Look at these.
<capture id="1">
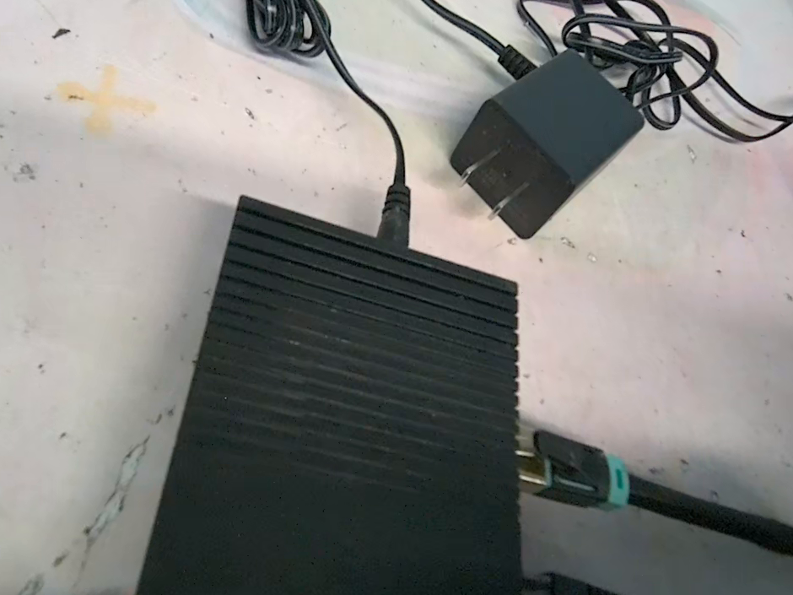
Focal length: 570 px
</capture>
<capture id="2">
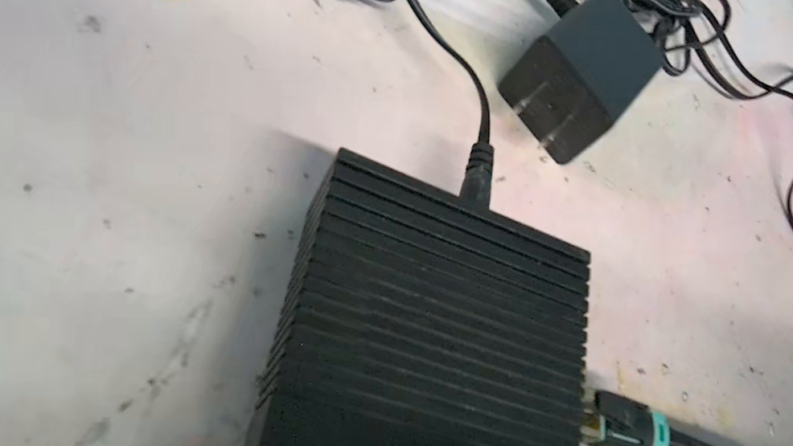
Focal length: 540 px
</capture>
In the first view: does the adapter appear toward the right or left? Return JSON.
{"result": "right"}
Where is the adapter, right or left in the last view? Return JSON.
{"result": "right"}
